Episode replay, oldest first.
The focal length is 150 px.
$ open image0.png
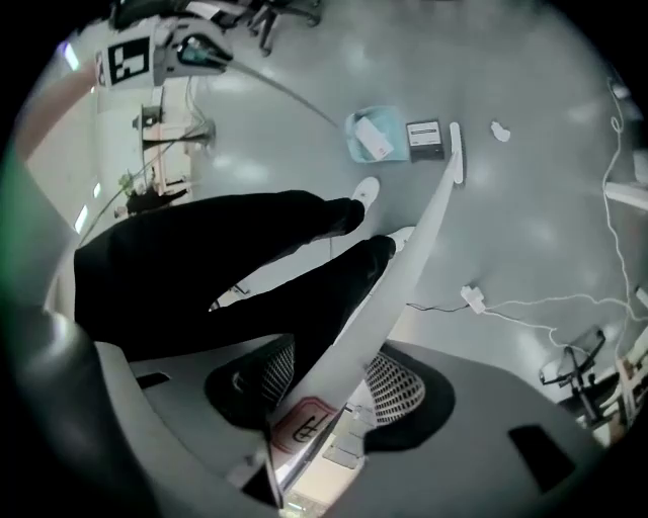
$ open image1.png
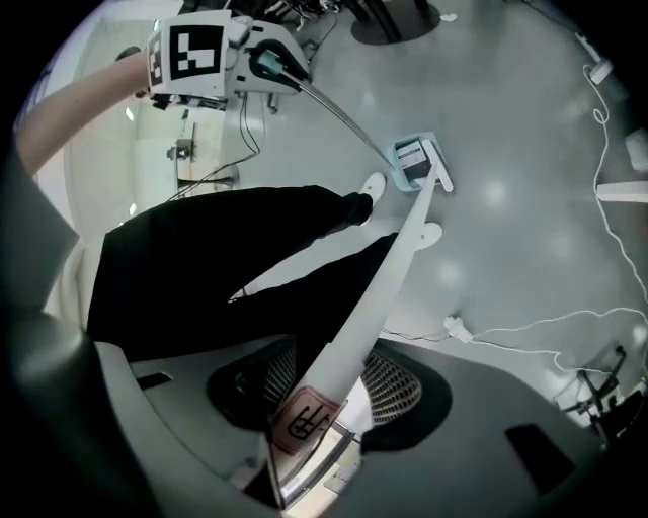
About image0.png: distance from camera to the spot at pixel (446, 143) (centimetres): 44.9
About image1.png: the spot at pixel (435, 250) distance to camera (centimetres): 64.9
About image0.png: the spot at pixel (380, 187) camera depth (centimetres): 67.5
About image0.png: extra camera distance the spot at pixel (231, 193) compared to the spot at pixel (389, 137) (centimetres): 71.6
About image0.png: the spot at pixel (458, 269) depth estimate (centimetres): 62.2
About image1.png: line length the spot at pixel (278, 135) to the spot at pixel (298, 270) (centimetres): 120.7
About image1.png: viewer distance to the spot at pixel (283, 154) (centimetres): 108.3
